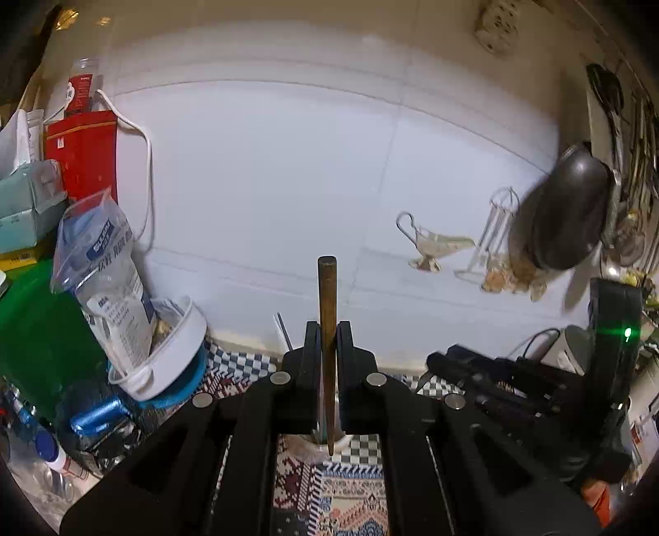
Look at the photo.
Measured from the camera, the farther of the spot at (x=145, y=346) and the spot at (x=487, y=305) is the spot at (x=487, y=305).
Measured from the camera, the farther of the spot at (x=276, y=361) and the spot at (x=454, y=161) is the spot at (x=276, y=361).
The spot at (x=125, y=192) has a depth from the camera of 0.30 metres.
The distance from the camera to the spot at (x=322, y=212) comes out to 0.32 metres.
